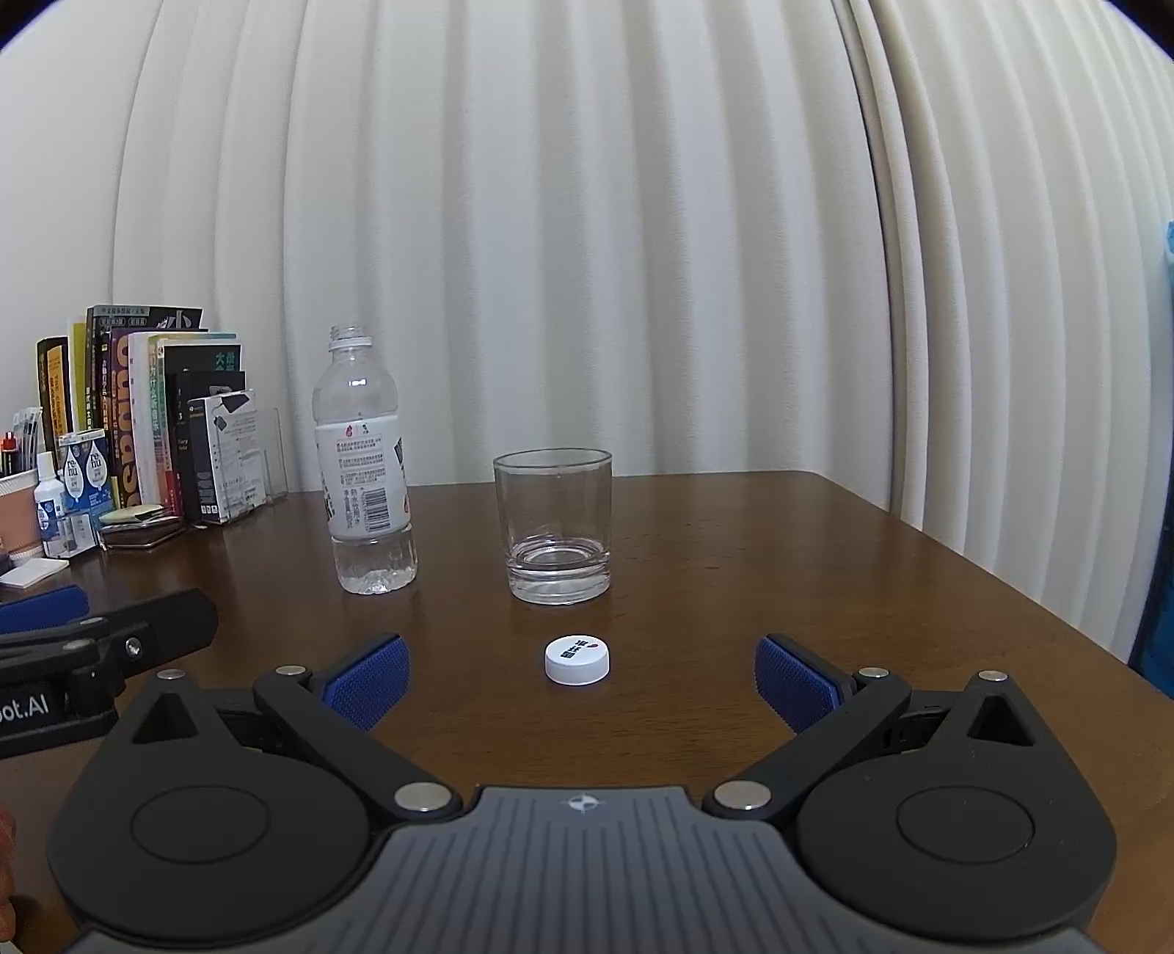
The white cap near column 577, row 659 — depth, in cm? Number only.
23.3

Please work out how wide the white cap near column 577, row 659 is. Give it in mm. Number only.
29

